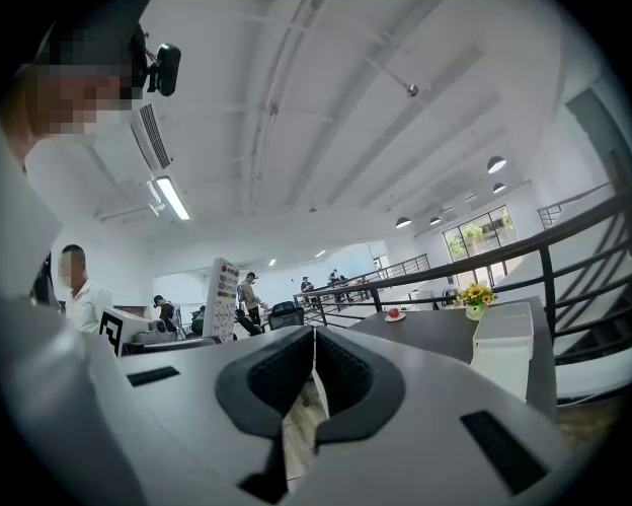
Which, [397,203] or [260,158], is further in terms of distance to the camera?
[397,203]

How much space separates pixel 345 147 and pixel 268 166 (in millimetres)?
1819

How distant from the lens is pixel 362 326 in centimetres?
114.6

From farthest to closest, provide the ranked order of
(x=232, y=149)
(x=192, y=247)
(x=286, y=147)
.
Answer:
(x=192, y=247)
(x=286, y=147)
(x=232, y=149)

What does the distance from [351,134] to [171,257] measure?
5452 millimetres

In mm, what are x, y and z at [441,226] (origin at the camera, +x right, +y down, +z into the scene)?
(5581, -1178, 5686)

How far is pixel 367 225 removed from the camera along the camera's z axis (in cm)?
590.3

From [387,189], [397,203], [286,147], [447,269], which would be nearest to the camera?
[447,269]

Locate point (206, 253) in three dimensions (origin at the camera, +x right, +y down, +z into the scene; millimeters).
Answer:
(-3026, -2, 3684)

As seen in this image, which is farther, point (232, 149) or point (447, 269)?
point (232, 149)

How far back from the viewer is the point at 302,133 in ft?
7.935

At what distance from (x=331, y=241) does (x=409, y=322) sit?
4.430 meters

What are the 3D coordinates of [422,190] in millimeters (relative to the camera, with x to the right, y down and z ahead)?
(4036, -2374, 4871)

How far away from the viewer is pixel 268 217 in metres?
4.516

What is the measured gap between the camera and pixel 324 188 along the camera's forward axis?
14.963ft

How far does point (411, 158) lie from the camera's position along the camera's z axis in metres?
3.712

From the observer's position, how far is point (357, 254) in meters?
6.535

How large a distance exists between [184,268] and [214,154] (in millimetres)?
3061

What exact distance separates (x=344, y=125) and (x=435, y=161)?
354.7cm

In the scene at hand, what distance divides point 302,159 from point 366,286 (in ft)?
9.839

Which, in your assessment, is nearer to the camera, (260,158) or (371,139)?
(260,158)

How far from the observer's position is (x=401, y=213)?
6.580 metres

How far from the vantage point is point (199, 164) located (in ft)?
7.069
